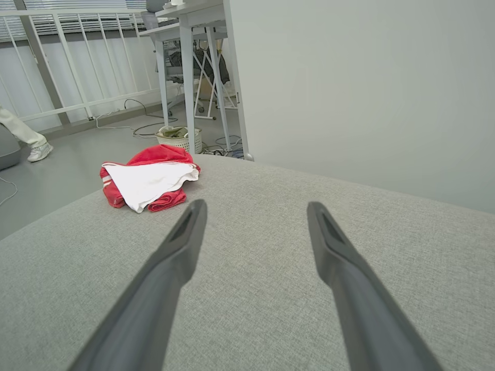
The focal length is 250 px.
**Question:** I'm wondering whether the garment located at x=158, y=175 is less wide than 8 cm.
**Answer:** No

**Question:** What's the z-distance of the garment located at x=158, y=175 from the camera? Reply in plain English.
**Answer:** The garment located at x=158, y=175 sits 438 mm from the camera.

